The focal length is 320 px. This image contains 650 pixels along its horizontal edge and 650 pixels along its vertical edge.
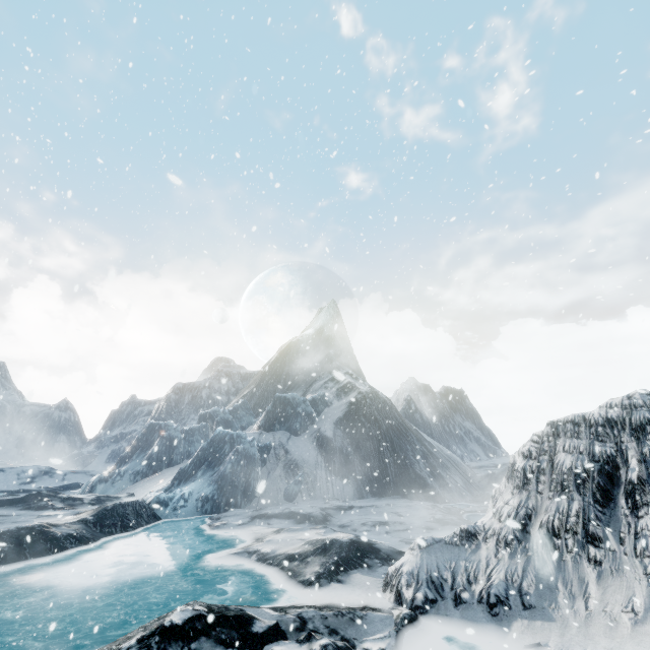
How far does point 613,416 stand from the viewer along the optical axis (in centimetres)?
976

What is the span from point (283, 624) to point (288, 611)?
0.62 metres

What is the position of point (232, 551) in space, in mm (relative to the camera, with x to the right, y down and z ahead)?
(-3744, 9145, 13094)

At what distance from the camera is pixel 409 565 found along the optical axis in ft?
29.8

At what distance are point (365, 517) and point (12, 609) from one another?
16.1m

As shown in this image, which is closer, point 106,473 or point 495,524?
point 495,524

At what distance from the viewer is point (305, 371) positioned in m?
53.1

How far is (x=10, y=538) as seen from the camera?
13000 millimetres

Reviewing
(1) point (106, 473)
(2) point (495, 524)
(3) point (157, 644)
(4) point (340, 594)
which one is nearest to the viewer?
(3) point (157, 644)

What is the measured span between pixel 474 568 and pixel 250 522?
13582 mm

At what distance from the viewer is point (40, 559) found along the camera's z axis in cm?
1245

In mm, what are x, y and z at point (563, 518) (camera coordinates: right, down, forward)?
(6366, 5172, 8688)

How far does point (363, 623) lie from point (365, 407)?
27554 mm

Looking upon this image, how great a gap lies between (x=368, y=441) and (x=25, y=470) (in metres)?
50.4

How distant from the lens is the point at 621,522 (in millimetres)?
7941

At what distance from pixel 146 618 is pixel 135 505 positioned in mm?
13079

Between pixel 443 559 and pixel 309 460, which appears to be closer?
pixel 443 559

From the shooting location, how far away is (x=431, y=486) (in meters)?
27.7

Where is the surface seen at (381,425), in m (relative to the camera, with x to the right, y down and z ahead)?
(5.70, 10.11, 32.84)

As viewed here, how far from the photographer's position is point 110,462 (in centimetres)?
7275

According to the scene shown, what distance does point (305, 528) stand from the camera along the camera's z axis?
15297 mm

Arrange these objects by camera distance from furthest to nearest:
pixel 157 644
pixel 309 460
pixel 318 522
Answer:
pixel 309 460
pixel 318 522
pixel 157 644
